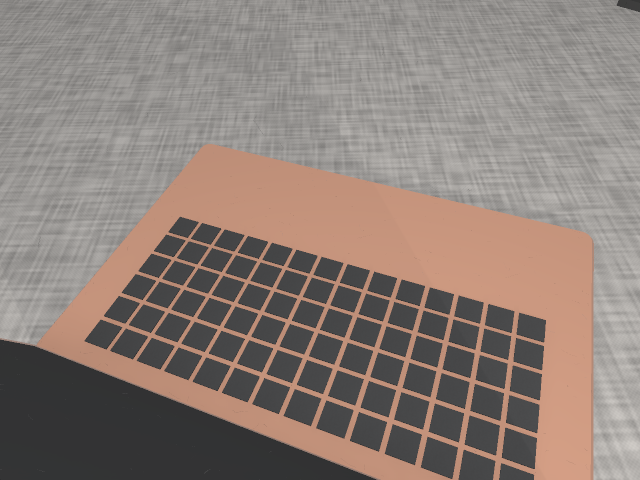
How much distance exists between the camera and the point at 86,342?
0.959 ft

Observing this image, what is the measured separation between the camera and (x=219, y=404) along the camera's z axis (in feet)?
0.872

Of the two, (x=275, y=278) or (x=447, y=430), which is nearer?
(x=447, y=430)

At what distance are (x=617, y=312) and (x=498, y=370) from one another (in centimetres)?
10.5

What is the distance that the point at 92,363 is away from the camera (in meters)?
0.283

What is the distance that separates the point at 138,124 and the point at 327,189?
0.688 ft

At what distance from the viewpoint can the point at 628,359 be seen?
0.960 feet

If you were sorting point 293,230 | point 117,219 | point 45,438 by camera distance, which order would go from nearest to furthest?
point 45,438
point 293,230
point 117,219

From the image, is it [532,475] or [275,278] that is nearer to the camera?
[532,475]

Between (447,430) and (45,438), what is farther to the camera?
(447,430)

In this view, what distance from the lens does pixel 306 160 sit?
1.376 feet

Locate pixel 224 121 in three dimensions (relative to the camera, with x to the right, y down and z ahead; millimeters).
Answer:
(-92, -114, 459)

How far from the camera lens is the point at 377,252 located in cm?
33.5

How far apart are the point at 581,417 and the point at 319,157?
275 mm

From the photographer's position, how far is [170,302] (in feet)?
1.014

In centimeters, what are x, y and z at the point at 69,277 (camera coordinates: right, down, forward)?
(-17.9, 2.7, 34.0)

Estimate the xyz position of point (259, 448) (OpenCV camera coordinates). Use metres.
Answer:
(-0.026, 0.088, 0.202)

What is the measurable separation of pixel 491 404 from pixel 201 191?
0.840ft

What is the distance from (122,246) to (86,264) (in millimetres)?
32

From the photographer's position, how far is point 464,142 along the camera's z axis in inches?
17.03

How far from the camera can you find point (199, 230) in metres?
0.350

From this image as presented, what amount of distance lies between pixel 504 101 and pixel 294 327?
0.329 meters

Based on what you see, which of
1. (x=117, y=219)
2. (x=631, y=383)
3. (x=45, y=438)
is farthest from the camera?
(x=117, y=219)
